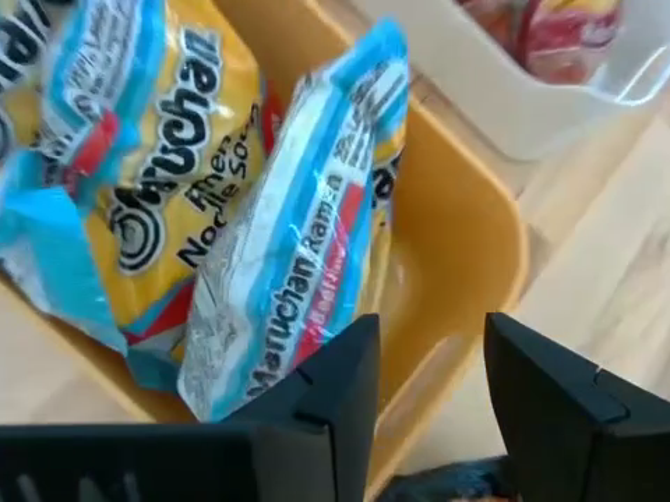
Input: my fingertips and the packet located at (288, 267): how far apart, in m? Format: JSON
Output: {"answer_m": 0.044}
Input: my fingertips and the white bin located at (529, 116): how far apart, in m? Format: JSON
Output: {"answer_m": 0.167}
